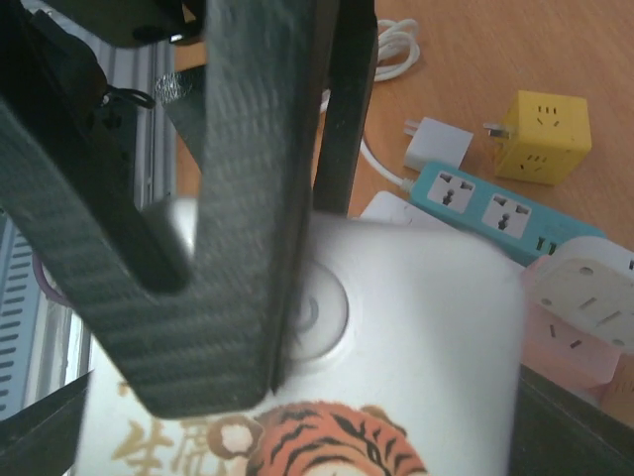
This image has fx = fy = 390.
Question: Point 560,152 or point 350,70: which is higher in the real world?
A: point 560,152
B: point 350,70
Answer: B

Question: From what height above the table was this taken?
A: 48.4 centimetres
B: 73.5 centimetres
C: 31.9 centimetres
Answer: C

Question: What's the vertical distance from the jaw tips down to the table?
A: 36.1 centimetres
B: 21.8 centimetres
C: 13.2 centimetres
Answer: B

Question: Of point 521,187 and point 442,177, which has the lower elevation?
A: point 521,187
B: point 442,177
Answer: A

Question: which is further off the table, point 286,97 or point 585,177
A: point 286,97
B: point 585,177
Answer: A

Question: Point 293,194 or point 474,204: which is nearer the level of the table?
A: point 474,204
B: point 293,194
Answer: A

